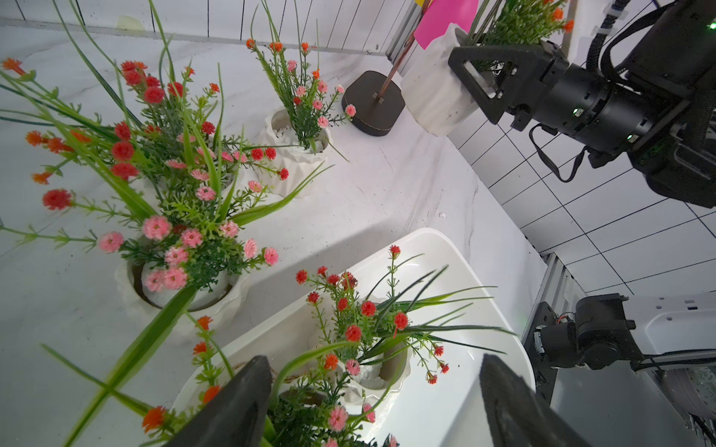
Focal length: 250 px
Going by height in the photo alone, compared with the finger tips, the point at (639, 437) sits lower.
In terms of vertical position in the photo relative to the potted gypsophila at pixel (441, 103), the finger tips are further down.
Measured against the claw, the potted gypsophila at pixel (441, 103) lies right.
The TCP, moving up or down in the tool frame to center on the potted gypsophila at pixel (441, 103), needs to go 7.4cm up.
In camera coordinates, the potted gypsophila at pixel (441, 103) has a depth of 28.4cm.
